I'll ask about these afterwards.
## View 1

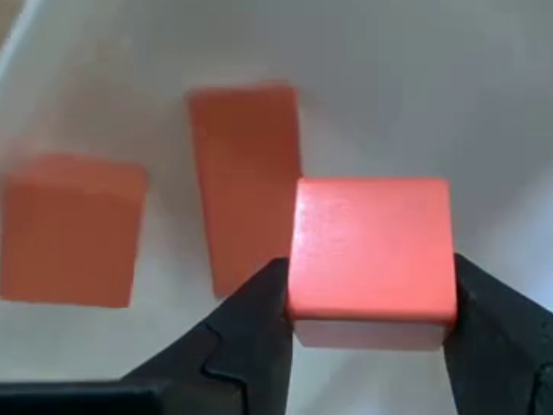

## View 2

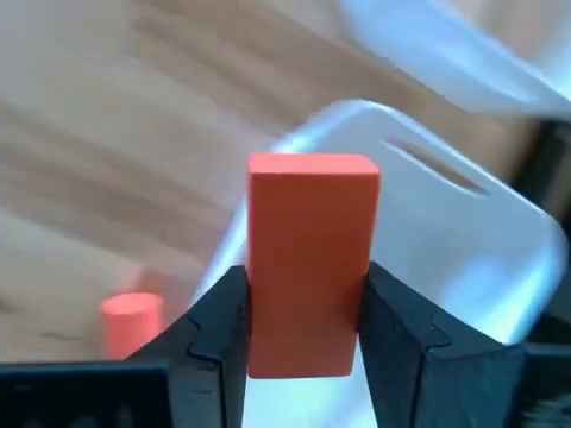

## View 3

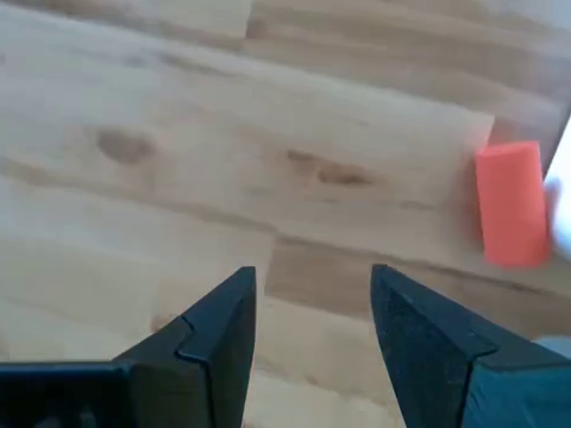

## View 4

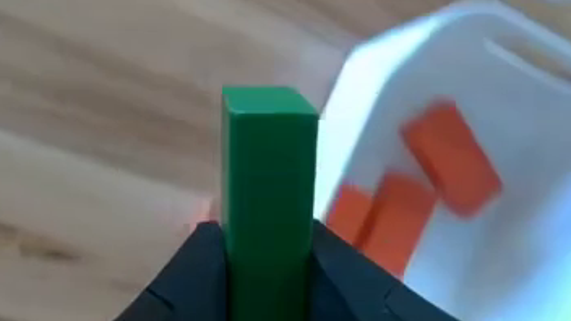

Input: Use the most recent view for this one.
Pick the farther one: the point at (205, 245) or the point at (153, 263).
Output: Seen from the camera, of the point at (205, 245) and the point at (153, 263) the further one is the point at (153, 263).
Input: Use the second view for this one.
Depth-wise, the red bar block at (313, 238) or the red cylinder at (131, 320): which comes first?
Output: The nearer to the camera, of the red bar block at (313, 238) and the red cylinder at (131, 320), is the red bar block.
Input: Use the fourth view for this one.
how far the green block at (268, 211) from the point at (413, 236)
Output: A string stretched from the green block at (268, 211) to the point at (413, 236) would measure 23.4 centimeters.
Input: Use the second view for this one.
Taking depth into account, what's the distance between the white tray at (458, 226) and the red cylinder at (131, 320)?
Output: distance from the white tray at (458, 226) to the red cylinder at (131, 320) is roughly 19.9 centimeters
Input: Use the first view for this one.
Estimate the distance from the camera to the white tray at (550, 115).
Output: Measured from the camera, the white tray at (550, 115) is 17.4 centimeters away.
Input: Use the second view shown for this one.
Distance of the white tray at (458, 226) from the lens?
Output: Relative to the camera, the white tray at (458, 226) sits at a depth of 24.5 centimeters.
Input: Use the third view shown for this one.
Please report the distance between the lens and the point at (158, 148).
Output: The range from the camera to the point at (158, 148) is 22.5 centimeters.
